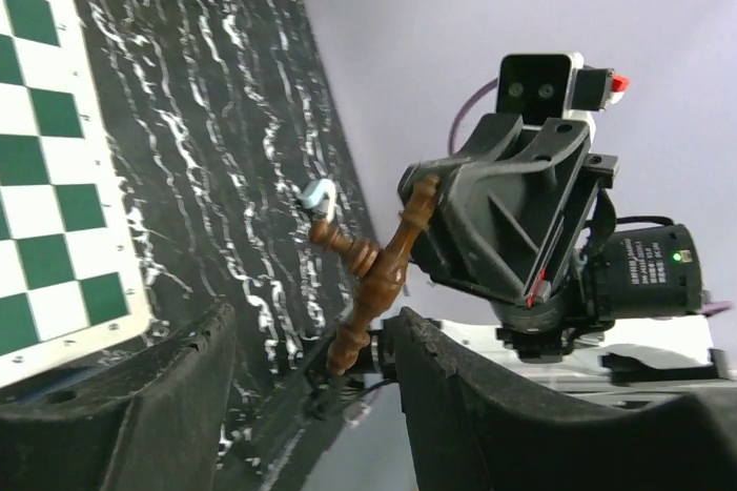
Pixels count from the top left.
What's the along-axis gap between the gripper tips and the board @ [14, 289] (centimetres)? Reply in plain English. Answer: Something like 9.6 cm.
how far is the board off the gripper centerline, left or right (centimetres)? Reply in plain English. Answer: Probably 20.5 cm left.
